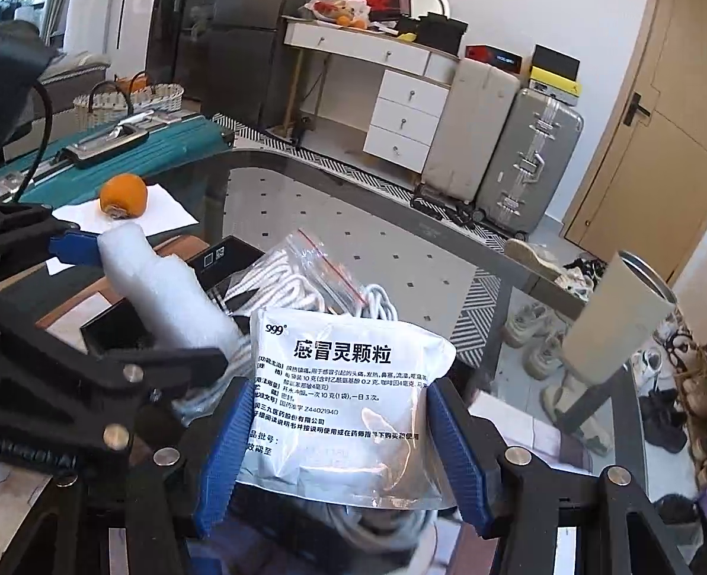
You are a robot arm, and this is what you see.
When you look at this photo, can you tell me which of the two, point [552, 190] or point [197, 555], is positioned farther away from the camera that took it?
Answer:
Point [552, 190].
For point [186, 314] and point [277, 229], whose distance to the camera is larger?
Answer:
Point [277, 229].
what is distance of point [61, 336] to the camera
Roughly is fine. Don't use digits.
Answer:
Twenty centimetres.
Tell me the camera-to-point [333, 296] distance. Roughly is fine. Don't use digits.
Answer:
Seventeen centimetres.
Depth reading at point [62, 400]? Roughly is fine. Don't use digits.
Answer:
Seven centimetres.
